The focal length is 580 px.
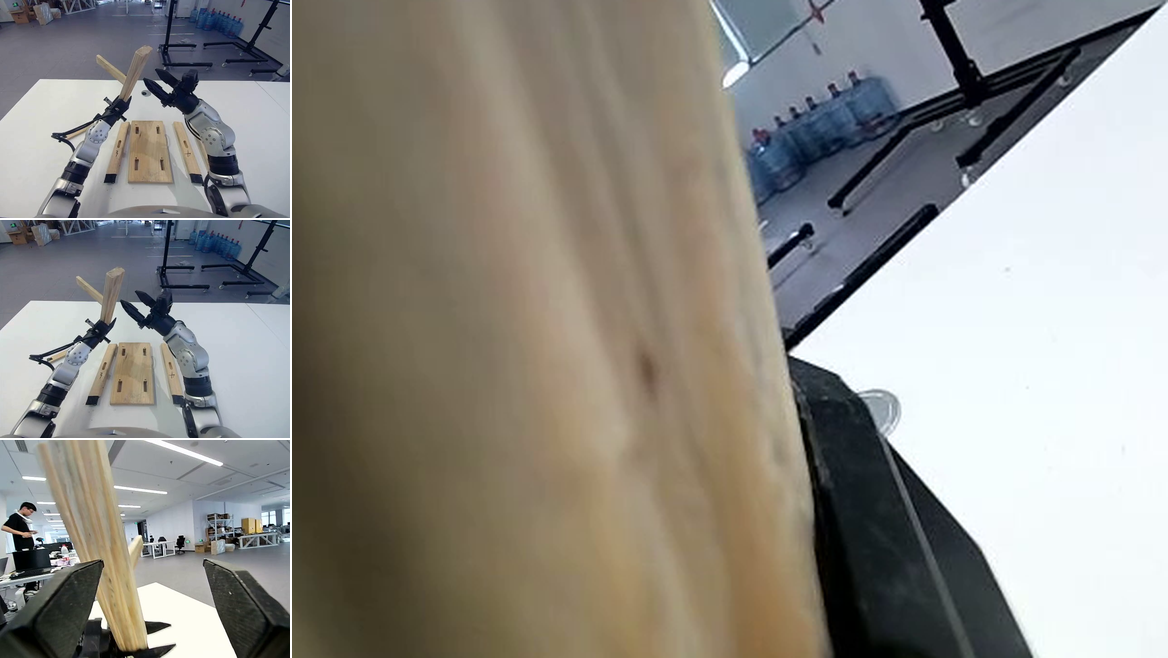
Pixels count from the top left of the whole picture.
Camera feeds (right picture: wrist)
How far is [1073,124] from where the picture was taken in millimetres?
483

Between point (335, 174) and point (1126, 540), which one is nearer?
point (335, 174)

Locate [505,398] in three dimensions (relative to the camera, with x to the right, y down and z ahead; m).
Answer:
(-0.018, 0.005, 0.046)

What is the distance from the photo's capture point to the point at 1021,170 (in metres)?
0.474

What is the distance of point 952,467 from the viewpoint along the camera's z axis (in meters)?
0.276

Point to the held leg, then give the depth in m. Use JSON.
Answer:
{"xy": [377, 301], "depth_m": 0.039}

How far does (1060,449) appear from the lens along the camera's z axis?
248mm

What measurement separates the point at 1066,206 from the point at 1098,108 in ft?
0.467

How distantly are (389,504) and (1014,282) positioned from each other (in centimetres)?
37.4

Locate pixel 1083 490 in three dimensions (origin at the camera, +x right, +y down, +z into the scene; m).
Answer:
(0.133, 0.061, 0.228)

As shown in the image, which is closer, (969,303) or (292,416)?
(292,416)

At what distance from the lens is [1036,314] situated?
326 mm

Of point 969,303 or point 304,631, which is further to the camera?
point 969,303

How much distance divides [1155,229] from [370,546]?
1.249ft

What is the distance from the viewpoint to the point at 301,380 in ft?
0.127

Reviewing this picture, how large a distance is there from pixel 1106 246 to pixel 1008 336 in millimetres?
75

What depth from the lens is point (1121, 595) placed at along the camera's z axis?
192 mm

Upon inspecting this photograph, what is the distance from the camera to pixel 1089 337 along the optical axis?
0.288 meters
